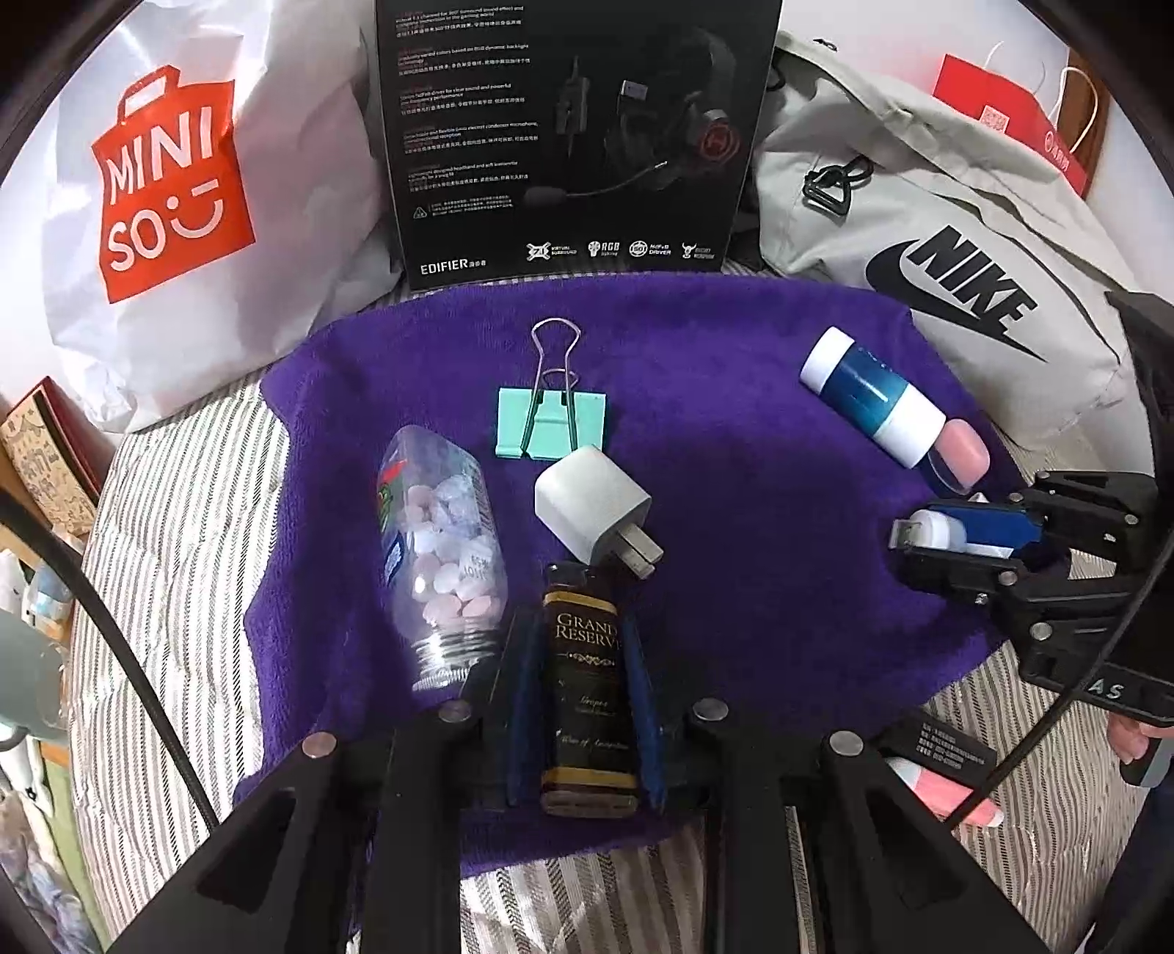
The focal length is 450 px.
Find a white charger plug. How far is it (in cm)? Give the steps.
Location: (593, 505)
Opposite edges: (551, 465), (654, 568)
Span in the image = √((654 − 551)² + (568 − 465)²) = 146 px
Actual span ≈ 4.6 cm
Depth = focal length × actual span ÷ span in the image = 450 × 4.6 ÷ 146 = 14.2 cm
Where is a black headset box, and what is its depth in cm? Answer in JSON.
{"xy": [573, 133], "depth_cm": 17.6}
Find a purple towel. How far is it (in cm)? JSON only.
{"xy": [756, 514], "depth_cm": 16.8}
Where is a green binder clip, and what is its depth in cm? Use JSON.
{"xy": [552, 423], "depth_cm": 16.9}
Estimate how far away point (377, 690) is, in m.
0.115
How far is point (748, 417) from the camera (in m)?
0.195
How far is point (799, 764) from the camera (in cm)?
6.6
